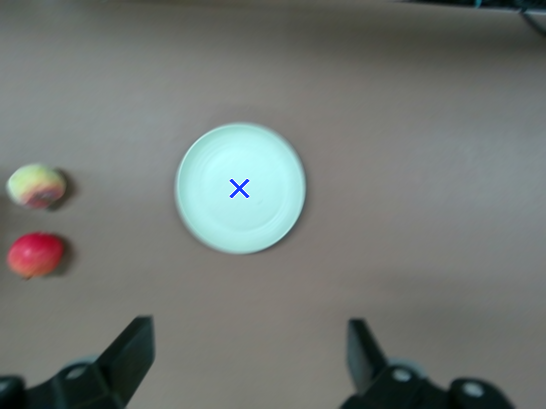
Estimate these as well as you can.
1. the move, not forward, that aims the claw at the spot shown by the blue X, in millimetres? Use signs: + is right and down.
(-49, -40)
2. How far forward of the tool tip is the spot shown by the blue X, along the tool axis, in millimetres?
445
